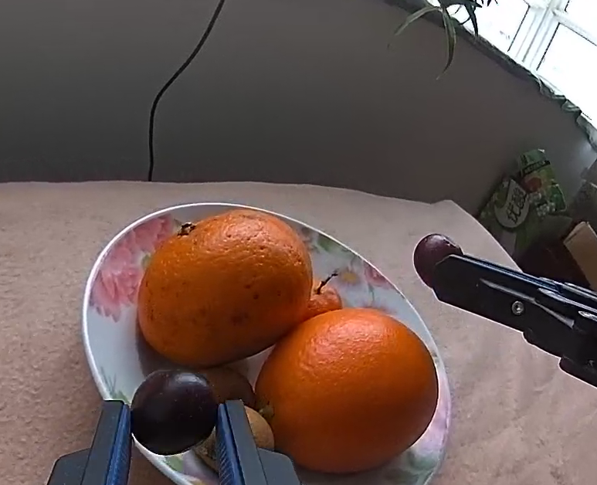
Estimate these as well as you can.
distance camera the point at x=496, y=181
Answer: Approximately 86cm.
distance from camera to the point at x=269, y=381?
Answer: Approximately 17cm.
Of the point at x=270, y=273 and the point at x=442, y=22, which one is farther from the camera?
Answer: The point at x=442, y=22.
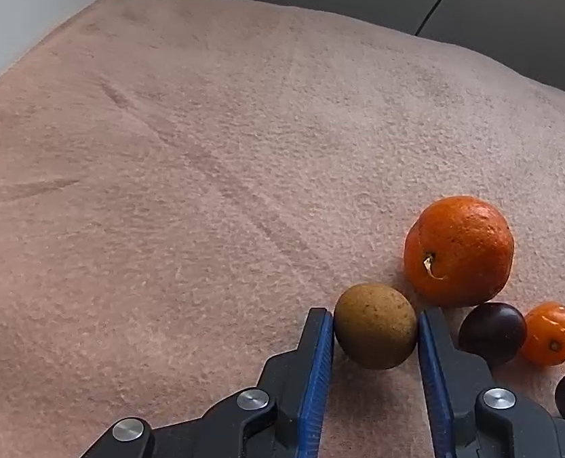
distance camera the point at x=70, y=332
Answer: Approximately 12cm.
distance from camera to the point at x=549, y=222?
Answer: Approximately 18cm.
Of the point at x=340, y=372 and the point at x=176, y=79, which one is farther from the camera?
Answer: The point at x=176, y=79.
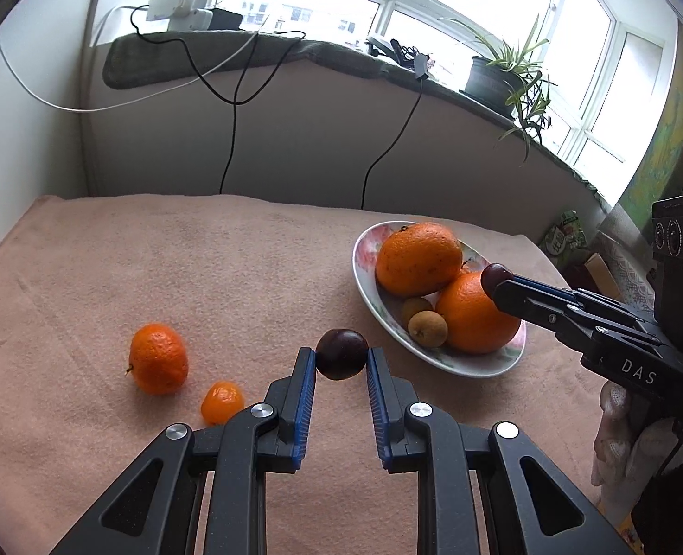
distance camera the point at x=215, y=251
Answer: Approximately 23cm.
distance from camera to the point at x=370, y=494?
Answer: Approximately 12cm.
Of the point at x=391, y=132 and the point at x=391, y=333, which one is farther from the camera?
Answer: The point at x=391, y=132.
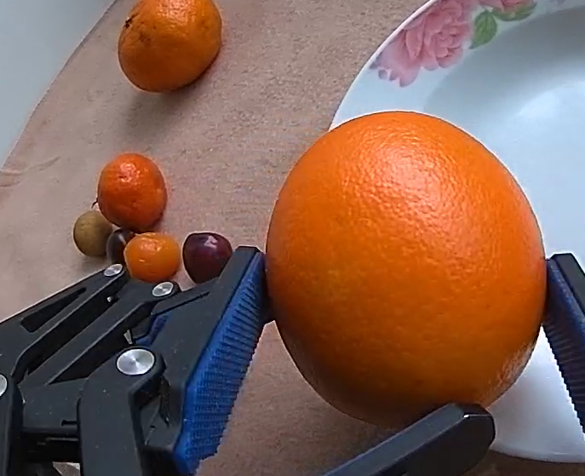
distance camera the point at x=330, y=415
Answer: Approximately 18cm.
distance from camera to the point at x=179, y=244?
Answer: Approximately 26cm.
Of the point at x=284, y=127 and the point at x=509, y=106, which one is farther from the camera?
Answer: The point at x=284, y=127.
